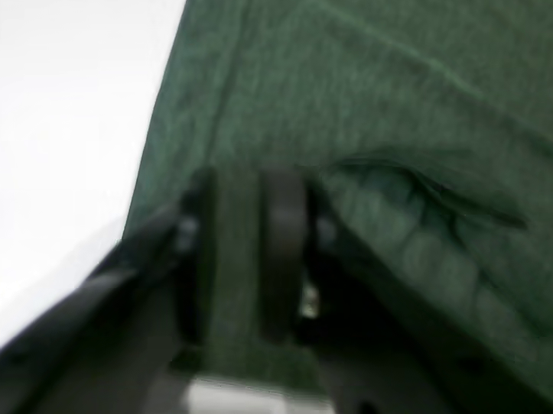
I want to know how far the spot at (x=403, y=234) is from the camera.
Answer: 16 centimetres
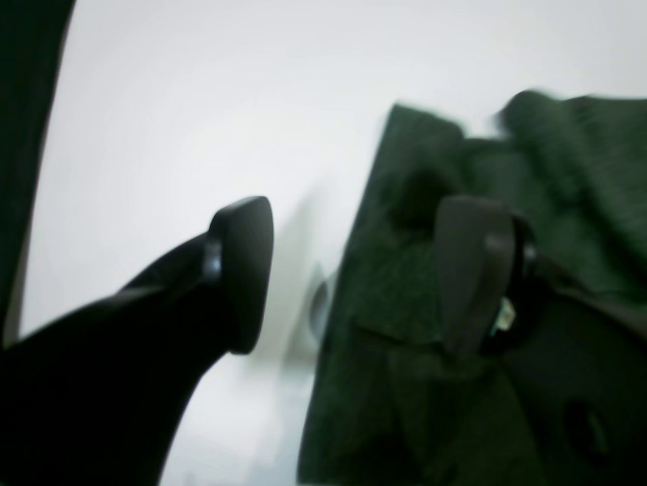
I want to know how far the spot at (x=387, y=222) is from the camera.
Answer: 15 centimetres
